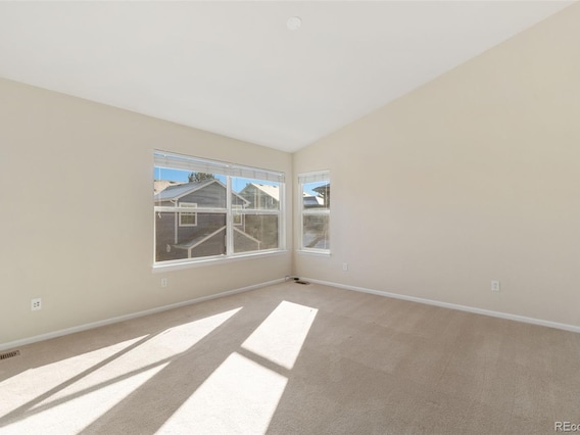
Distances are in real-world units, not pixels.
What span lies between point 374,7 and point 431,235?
8.93 ft

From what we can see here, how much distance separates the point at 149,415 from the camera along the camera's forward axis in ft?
5.52

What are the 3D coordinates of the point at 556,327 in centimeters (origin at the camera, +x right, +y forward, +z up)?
(284, 288, -117)

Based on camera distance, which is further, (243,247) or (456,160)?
(243,247)

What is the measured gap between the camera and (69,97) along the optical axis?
283 centimetres

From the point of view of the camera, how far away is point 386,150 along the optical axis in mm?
4087

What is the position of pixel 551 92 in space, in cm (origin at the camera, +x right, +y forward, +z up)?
(281, 290, 134)

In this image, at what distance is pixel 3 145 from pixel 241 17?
240 centimetres

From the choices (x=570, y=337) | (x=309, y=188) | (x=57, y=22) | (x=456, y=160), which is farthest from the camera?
(x=309, y=188)

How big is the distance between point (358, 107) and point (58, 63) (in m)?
3.44

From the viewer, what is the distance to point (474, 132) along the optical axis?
3.36 meters

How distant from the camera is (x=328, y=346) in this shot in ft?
8.32

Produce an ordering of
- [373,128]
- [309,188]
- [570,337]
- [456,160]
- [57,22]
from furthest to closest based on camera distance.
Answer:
[309,188]
[373,128]
[456,160]
[570,337]
[57,22]

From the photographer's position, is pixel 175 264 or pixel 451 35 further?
pixel 175 264

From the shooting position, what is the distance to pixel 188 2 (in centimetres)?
208

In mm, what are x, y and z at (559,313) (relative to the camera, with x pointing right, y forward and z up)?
(2876, 2888, -1031)

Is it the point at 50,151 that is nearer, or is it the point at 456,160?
the point at 50,151

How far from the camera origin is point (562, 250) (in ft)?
9.41

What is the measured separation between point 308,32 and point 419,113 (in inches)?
80.5

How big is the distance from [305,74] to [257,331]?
9.41 feet

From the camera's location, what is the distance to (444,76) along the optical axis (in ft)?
11.6

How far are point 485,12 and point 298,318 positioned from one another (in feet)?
12.1

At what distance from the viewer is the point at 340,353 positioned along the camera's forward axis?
2.41 metres
